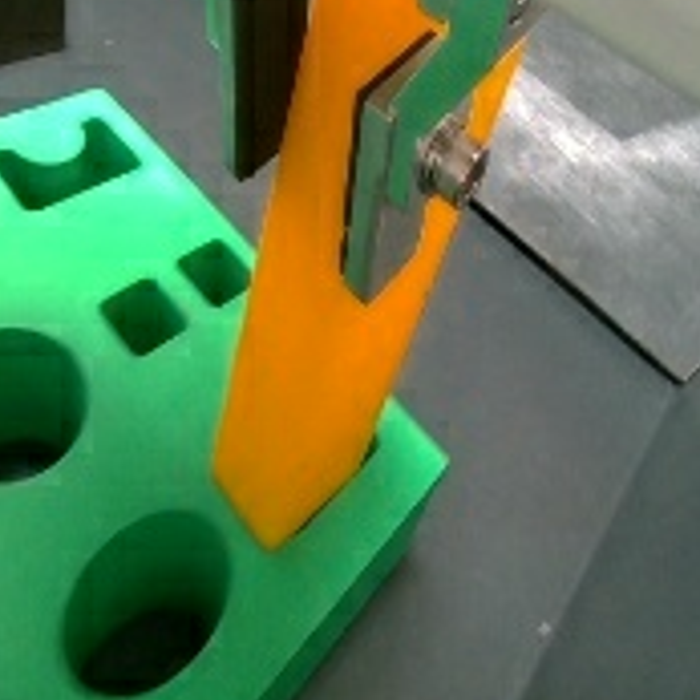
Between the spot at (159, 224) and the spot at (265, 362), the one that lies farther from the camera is the spot at (159, 224).
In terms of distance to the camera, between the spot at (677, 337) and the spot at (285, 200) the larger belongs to the spot at (677, 337).
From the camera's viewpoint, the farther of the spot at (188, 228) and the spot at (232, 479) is the spot at (188, 228).
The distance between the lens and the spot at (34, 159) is 27.7 cm.
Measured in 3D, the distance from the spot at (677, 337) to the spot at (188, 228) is 30.7 cm.
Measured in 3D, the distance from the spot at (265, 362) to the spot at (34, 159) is 17.4 cm.
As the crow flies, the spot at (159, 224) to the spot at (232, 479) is 11.4 cm.
